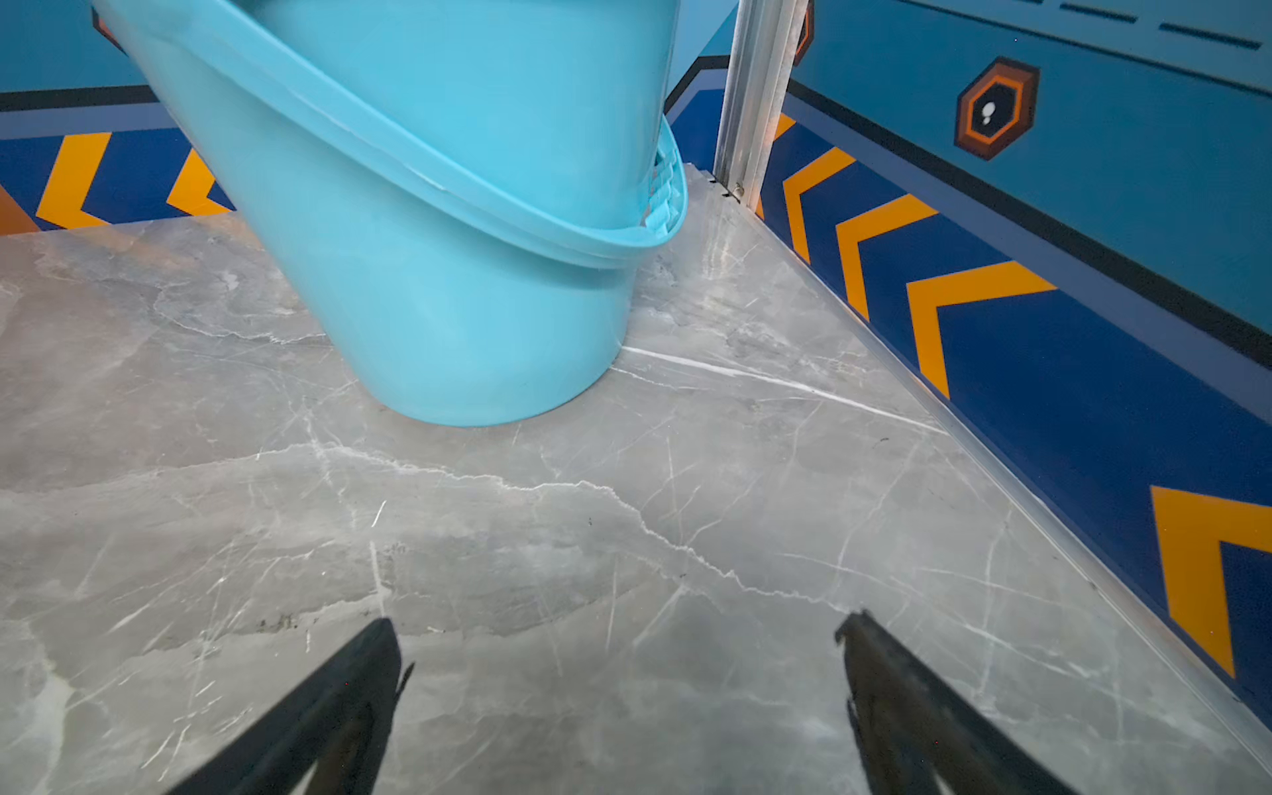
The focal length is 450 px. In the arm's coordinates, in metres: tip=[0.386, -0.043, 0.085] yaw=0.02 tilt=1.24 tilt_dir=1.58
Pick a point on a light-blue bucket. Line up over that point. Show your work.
Light-blue bucket: pixel (461, 283)
Spot straight below the gripper: (618, 720)
Error right in the image ≈ -0.057 m
Error up in the image ≈ 0.101 m
Image right, in the arm's axes = (cos(yaw), sin(yaw)) = (cos(0.02), sin(0.02)) = (1.000, 0.020)
Image up, in the arm's axes = (-sin(yaw), cos(yaw)) = (-0.020, 1.000)
Move = error right × image right + error up × image up = -0.057 × (1.000, 0.020) + 0.101 × (-0.020, 1.000) = (-0.059, 0.100) m
New position = tip + move = (0.386, -0.043) + (-0.059, 0.100) = (0.327, 0.057) m
Length of the move = √((-0.059)² + 0.100²) = 0.116 m
Lined up before the move (within 0.02 m)? 0.116 ≥ 0.02, so no
